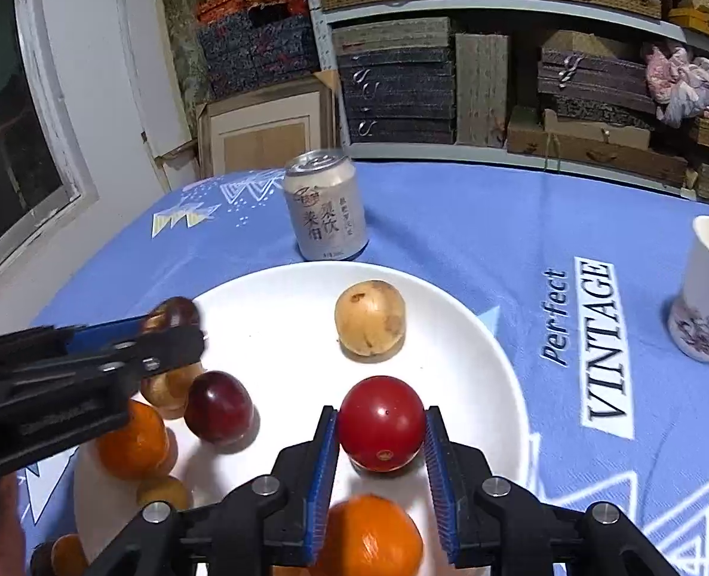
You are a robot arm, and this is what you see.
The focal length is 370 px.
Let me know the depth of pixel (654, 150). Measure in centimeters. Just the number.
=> 81.7
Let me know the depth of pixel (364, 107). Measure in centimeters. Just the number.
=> 119.7
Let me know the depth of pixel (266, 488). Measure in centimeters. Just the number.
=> 7.4
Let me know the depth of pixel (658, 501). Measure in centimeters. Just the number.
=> 11.4
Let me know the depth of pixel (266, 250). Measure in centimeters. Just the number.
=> 37.0
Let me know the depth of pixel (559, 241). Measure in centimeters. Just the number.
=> 29.5
